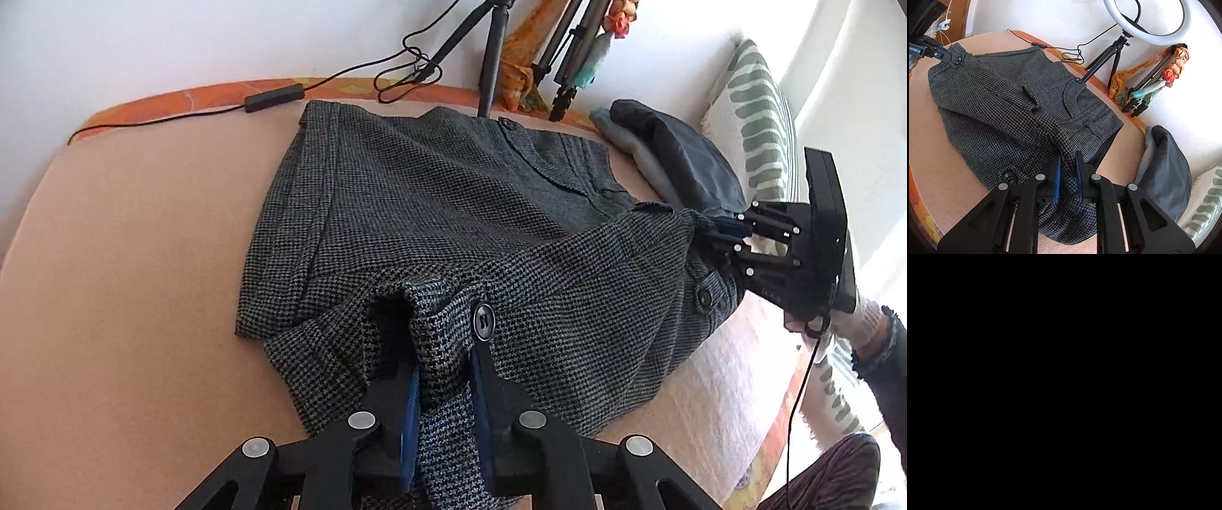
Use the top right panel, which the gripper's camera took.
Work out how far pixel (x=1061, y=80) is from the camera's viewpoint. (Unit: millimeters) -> around 278 millimeters
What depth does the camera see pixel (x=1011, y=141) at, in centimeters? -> around 11.0 centimeters
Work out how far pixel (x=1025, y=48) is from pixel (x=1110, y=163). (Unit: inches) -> around 18.5 inches
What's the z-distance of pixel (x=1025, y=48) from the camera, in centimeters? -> around 37.7 centimeters
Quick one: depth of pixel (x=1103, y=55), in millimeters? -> around 300 millimeters
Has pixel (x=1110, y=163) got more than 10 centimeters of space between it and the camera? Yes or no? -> yes
